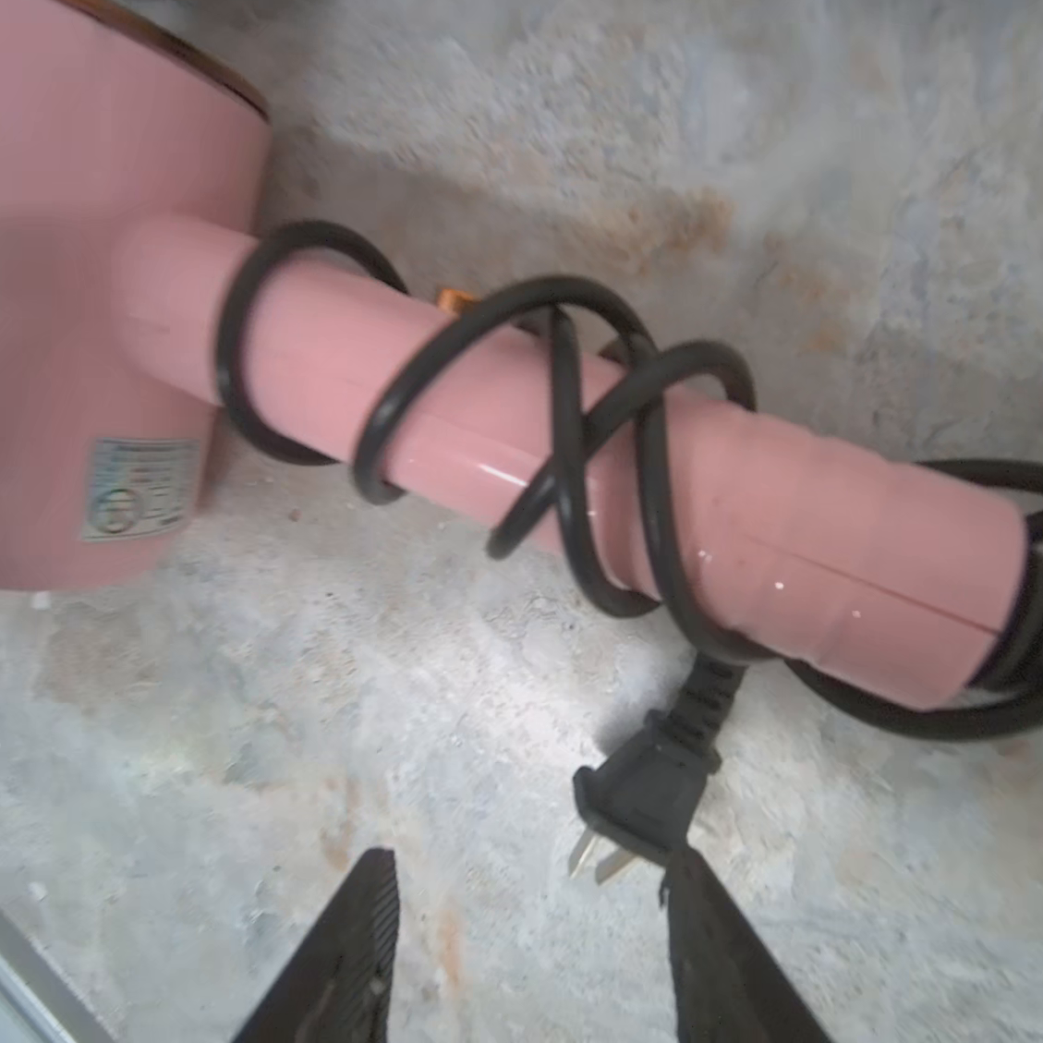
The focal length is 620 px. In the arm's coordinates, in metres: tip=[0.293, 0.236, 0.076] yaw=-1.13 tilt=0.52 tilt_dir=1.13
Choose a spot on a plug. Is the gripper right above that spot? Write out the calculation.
Plug: at (636, 799)
Where the gripper would land: (599, 758)
Error right in the image: about 0.010 m
Error up in the image: about -0.006 m
Image right, in the arm's axes = (cos(yaw), sin(yaw)) = (cos(-1.13), sin(-1.13)) = (0.427, -0.904)
Image up, in the arm's axes = (-sin(yaw), cos(yaw)) = (0.904, 0.427)
Move = error right * image right + error up * image up = 0.010 * (0.427, -0.904) + (-0.006) * (0.904, 0.427) = (-0.001, -0.012) m
Target = tip + move = (0.293, 0.236) + (-0.001, -0.012) = (0.292, 0.224) m
Distance to move = sqrt((-0.001)^2 + (-0.012)^2) = 0.012 m
Lined up (within 0.02 m)? 0.012 < 0.02, so yes
